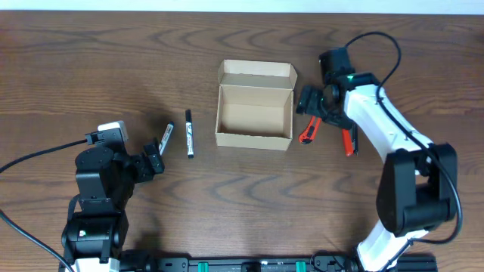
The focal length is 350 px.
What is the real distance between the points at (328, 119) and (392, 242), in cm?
33.8
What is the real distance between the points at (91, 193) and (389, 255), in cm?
50.5
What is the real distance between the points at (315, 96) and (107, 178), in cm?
50.4
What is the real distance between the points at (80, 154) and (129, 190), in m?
0.11
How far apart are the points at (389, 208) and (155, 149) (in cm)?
42.0
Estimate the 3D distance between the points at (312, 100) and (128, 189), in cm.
45.8
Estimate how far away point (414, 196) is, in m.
0.47
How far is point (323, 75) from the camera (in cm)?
74.1
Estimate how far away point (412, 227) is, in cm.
48.8
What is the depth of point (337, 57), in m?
0.70
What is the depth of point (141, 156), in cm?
63.8
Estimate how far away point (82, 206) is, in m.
0.54
